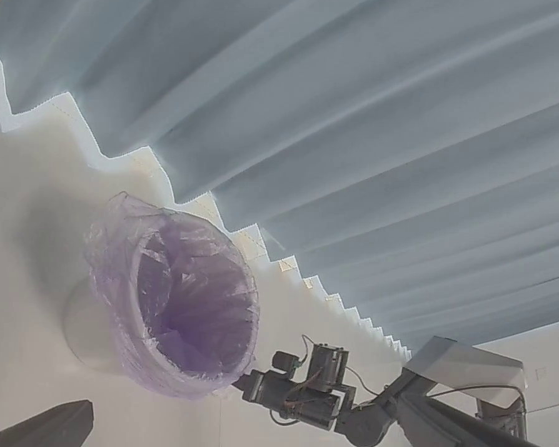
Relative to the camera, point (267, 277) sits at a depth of 1038 millimetres.
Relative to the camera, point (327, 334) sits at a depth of 1268 millimetres.
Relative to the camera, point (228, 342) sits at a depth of 451 millimetres.
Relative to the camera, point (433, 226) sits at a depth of 933 millimetres.
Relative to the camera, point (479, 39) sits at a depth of 435 millimetres.
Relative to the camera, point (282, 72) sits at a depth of 566 millimetres.
